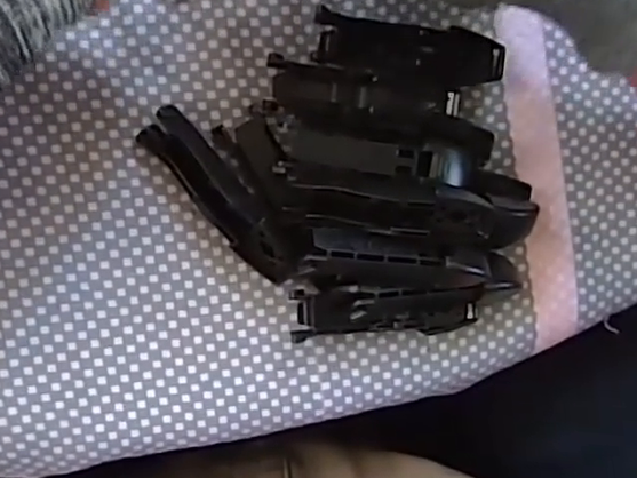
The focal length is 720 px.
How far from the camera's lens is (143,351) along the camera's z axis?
24.9cm

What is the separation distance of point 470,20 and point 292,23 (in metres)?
0.07

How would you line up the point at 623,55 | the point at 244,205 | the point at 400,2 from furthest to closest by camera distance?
the point at 400,2
the point at 244,205
the point at 623,55

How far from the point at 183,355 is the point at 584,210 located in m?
0.16

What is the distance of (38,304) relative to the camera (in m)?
0.24

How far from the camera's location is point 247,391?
256 millimetres

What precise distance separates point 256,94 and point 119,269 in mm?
78

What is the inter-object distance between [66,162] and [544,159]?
0.17m

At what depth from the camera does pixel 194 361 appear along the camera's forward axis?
0.25 m

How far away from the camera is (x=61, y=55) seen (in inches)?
9.46

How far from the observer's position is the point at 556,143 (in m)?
0.28

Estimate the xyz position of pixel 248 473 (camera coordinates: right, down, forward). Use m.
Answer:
(-0.031, 0.104, 0.310)

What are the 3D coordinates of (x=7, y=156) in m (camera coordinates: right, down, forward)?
(-0.104, -0.027, 0.237)

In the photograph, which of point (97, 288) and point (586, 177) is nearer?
point (97, 288)

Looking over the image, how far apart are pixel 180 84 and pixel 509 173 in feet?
0.41

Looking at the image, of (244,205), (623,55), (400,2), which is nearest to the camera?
(623,55)

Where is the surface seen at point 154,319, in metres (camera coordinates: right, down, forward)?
(-0.058, 0.029, 0.250)

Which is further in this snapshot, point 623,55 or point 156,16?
point 156,16

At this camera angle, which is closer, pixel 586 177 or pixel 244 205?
pixel 244 205

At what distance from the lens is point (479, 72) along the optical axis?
10.48 inches

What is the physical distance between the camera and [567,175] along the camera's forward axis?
11.00 inches

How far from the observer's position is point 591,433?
39.7cm
